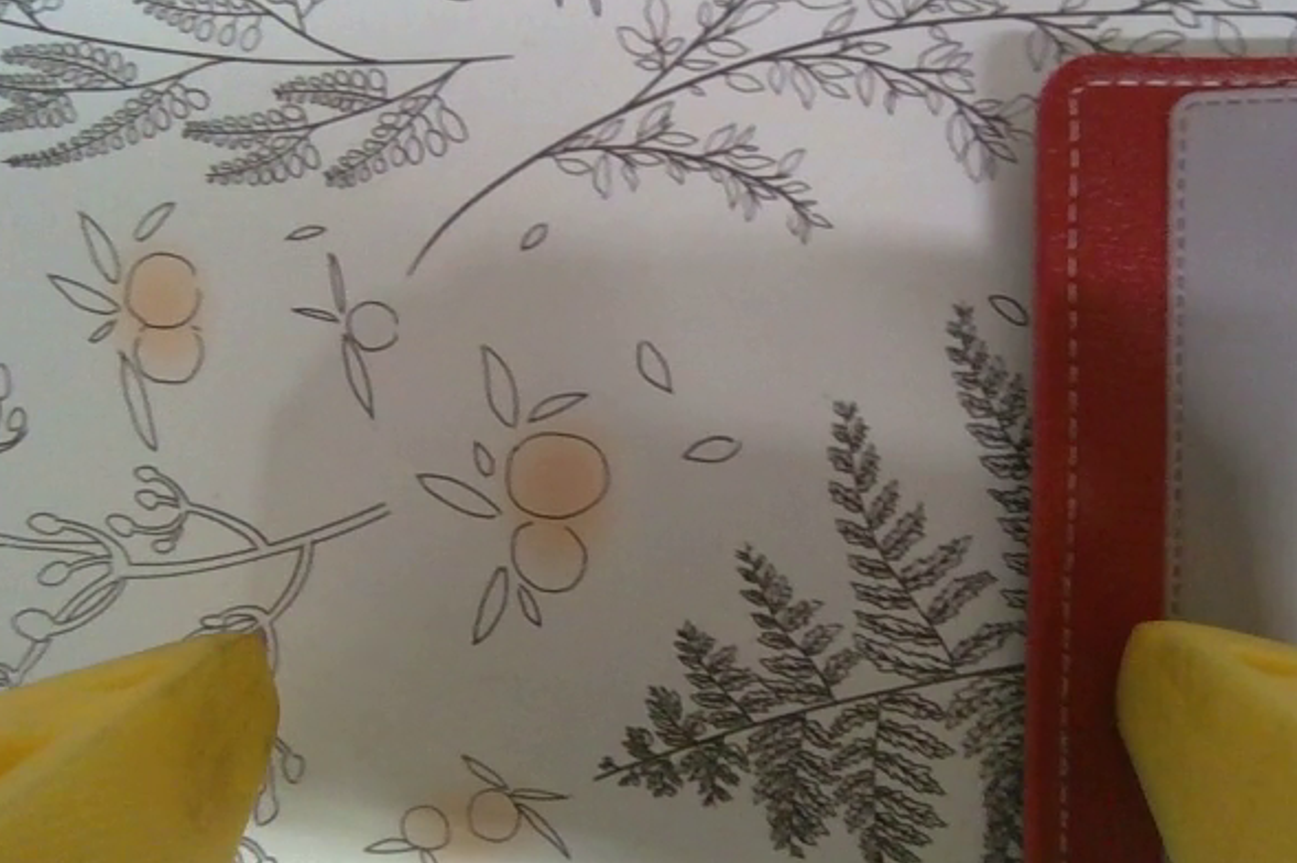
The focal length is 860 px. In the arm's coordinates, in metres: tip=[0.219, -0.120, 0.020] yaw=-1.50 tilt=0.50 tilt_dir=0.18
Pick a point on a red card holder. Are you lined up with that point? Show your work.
Red card holder: pixel (1099, 573)
Going straight down, the gripper lands at: (700, 639)
Gap right in the picture ≈ 0.046 m
Gap up in the picture ≈ 0.009 m
Picture right, in the arm's axes = (cos(yaw), sin(yaw)) = (cos(-1.50), sin(-1.50)) = (0.071, -0.997)
Picture up, in the arm's axes = (-sin(yaw), cos(yaw)) = (0.997, 0.071)
Move = gap right × picture right + gap up × picture up = 0.046 × (0.071, -0.997) + 0.009 × (0.997, 0.071) = (0.012, -0.045) m
New position = tip + move = (0.219, -0.120) + (0.012, -0.045) = (0.231, -0.165) m
Length of the move = √(0.012² + (-0.045)²) = 0.047 m
Lined up (within 0.02 m)? 0.047 ≥ 0.02, so no
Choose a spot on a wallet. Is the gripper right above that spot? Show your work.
Wallet: pixel (1207, 296)
Going straight down, the gripper lands at: (700, 639)
Gap right in the picture ≈ 0.057 m
Gap up in the picture ≈ 0.039 m
Picture right, in the arm's axes = (cos(yaw), sin(yaw)) = (cos(-1.50), sin(-1.50)) = (0.071, -0.997)
Picture up, in the arm's axes = (-sin(yaw), cos(yaw)) = (0.997, 0.071)
Move = gap right × picture right + gap up × picture up = 0.057 × (0.071, -0.997) + 0.039 × (0.997, 0.071) = (0.043, -0.054) m
New position = tip + move = (0.219, -0.120) + (0.043, -0.054) = (0.262, -0.174) m
Length of the move = √(0.043² + (-0.054)²) = 0.069 m
Lined up (within 0.02 m)? 0.069 ≥ 0.02, so no
